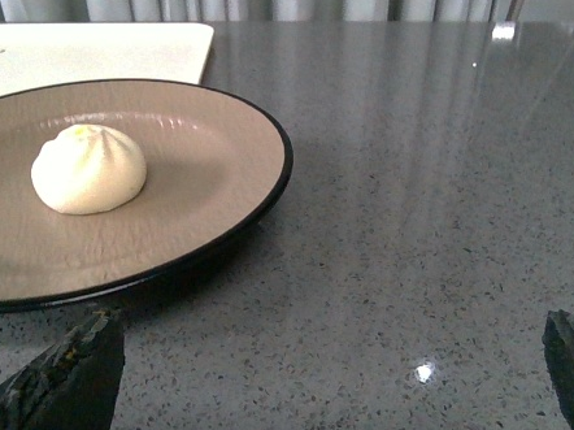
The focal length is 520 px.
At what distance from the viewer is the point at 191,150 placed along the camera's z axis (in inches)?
12.53

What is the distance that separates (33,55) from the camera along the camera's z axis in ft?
1.80

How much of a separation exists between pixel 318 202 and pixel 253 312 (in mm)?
102

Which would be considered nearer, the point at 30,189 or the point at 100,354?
the point at 100,354

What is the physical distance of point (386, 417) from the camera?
0.647ft

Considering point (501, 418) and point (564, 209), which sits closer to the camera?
point (501, 418)

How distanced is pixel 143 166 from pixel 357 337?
14.5 cm

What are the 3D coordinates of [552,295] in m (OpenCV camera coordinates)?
(0.130, 0.039, 0.253)

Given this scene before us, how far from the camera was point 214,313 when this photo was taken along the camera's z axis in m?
0.24

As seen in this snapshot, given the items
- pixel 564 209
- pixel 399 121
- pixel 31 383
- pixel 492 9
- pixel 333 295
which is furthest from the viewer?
pixel 492 9

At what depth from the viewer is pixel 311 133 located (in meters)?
0.40

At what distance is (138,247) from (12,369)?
0.07m

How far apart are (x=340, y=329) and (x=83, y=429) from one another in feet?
0.53

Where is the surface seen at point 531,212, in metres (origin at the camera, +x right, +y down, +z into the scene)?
(0.148, -0.002, 0.314)

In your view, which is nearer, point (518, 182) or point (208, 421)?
point (208, 421)

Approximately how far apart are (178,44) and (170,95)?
25.7cm

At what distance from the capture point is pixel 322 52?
1.873 feet

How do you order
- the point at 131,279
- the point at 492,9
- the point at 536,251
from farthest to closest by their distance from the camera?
the point at 492,9 → the point at 536,251 → the point at 131,279

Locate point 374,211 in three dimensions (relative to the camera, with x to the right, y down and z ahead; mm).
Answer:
(53, -2, 313)

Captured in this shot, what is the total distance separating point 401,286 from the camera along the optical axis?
25.8 centimetres

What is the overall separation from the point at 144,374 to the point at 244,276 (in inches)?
2.82

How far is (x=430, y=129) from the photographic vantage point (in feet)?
1.35

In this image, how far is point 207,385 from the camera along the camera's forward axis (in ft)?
0.68
